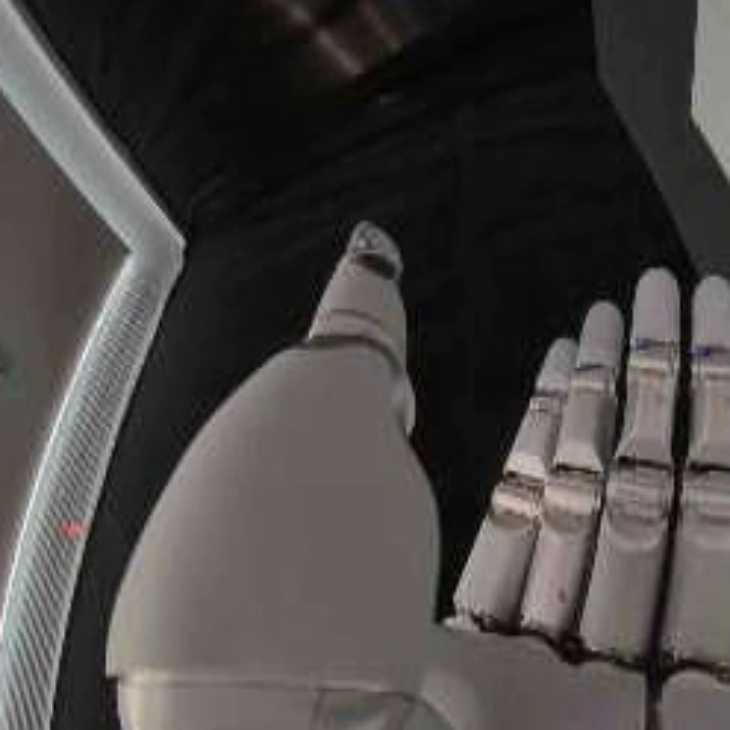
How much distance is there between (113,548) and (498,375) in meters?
1.441

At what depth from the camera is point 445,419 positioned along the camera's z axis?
2.567 ft

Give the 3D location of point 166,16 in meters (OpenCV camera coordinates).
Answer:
(-0.731, -0.977, 1.157)

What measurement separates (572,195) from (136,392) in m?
1.693

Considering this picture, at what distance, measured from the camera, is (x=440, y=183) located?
1061 mm

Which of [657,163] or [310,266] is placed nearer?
[657,163]

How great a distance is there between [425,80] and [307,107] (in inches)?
16.41

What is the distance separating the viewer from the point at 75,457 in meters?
1.416

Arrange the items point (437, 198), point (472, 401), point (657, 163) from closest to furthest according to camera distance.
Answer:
point (657, 163), point (472, 401), point (437, 198)

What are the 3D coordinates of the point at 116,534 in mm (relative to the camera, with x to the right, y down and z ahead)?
(-955, 485, 1322)

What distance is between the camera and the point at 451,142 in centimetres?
111.0

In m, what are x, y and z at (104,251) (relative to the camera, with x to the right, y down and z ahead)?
(-1.137, -0.399, 1.551)

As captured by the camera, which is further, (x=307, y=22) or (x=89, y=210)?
(x=89, y=210)

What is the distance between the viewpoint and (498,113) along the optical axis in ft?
3.473

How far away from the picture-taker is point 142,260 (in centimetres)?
167.3

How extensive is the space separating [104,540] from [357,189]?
4.629 feet

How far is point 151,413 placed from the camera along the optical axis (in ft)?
4.755

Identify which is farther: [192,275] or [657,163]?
[192,275]

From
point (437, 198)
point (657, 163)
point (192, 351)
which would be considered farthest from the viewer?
point (192, 351)

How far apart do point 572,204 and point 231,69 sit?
1.187m

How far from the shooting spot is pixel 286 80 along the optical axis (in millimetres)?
1262

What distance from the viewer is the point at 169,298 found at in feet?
5.677

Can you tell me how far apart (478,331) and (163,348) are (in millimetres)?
1319
